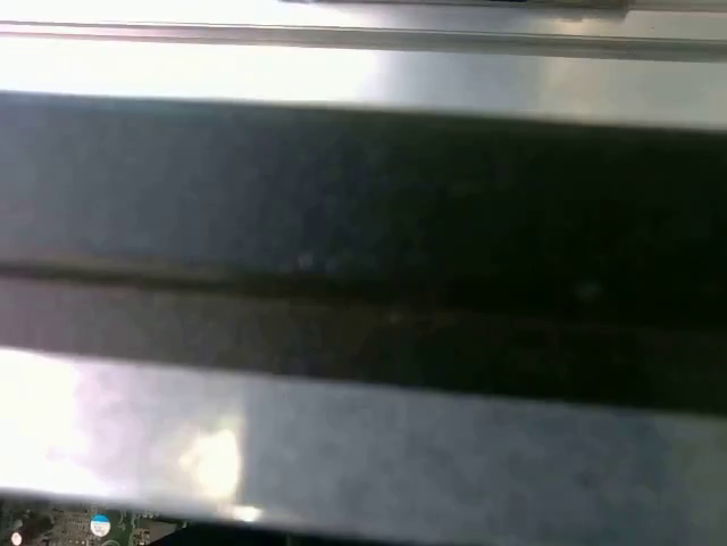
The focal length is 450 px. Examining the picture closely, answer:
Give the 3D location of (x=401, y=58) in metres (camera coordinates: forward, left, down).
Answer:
(0.196, -0.017, -0.097)

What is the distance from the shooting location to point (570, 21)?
0.189 m

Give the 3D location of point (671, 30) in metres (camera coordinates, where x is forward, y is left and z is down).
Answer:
(0.184, -0.128, -0.103)

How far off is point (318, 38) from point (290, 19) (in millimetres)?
16

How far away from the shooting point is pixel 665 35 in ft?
0.604

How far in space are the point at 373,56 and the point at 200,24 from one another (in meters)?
0.080

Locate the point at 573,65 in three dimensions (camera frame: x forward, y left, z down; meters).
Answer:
(0.189, -0.090, -0.091)

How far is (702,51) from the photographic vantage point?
0.184 metres

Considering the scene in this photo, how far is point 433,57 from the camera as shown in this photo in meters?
0.195

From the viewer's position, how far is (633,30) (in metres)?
0.186

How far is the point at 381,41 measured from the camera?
0.197 metres

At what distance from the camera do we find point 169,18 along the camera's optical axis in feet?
0.663

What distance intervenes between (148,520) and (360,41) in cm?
21.5

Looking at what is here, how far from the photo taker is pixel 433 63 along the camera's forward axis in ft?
0.639

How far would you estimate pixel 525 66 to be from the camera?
191 mm
